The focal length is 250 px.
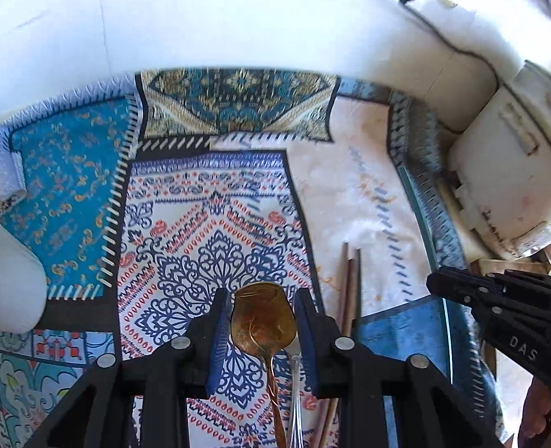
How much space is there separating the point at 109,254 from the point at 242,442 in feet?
0.63

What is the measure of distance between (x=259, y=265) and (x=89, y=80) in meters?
0.30

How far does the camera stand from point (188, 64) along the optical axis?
238 millimetres

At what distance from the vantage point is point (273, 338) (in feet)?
0.34

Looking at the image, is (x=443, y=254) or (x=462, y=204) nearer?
(x=443, y=254)

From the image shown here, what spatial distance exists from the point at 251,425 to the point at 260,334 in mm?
115

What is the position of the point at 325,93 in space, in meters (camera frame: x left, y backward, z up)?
(-0.066, -0.291, 0.169)

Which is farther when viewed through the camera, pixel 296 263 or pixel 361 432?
pixel 296 263

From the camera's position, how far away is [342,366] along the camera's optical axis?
6.7 cm

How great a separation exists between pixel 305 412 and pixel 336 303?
10.0 centimetres

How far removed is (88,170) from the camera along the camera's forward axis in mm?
218

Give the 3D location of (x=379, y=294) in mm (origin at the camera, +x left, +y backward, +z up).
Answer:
(-103, -226, -68)

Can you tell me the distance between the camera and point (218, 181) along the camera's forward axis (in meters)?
0.25

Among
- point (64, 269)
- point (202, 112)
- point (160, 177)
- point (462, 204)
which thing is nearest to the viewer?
point (64, 269)

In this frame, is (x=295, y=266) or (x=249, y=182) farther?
(x=249, y=182)

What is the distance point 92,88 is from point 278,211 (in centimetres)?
26.3

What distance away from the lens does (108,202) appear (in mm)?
206

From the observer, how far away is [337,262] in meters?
0.23

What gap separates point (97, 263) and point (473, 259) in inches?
18.29

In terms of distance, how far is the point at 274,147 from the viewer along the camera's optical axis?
279 mm

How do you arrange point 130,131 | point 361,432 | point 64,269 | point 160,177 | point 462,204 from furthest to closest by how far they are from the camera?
point 462,204
point 130,131
point 160,177
point 64,269
point 361,432

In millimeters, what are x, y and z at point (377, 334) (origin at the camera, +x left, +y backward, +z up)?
(-97, -205, -102)

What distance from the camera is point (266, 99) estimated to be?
0.29m
